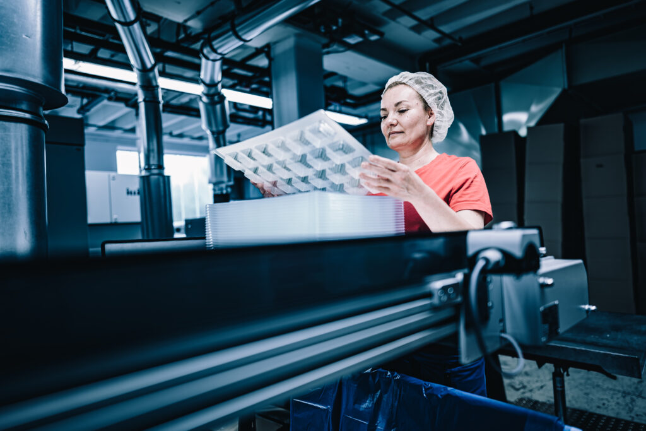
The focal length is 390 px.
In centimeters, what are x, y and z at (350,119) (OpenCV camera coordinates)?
(32, -113, 458)

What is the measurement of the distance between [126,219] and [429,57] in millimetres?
3534

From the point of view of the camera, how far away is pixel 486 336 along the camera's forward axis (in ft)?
1.77

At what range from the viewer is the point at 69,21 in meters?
3.09

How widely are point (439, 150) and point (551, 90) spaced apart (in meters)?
1.37

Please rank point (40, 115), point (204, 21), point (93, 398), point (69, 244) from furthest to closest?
point (204, 21) → point (69, 244) → point (40, 115) → point (93, 398)

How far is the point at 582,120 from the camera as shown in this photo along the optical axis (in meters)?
3.39

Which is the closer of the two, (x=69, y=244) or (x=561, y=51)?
(x=69, y=244)

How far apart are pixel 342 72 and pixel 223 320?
434 cm

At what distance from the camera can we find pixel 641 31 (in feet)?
11.1

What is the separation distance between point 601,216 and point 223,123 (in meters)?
3.44

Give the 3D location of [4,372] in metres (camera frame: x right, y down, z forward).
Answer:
(-0.18, 0.09, 0.22)

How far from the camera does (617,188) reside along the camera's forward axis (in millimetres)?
3219

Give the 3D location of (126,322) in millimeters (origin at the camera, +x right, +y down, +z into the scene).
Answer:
(-130, 71, 256)

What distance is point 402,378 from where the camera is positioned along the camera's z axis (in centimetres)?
122

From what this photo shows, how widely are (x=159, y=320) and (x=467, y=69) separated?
5.11 meters

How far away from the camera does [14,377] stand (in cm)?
23

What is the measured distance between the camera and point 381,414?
1262mm

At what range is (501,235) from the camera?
52 cm

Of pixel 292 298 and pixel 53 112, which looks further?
pixel 53 112

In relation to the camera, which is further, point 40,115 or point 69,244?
point 69,244

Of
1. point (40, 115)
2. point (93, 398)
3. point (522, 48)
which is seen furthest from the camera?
point (522, 48)

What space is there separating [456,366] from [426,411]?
0.16 metres
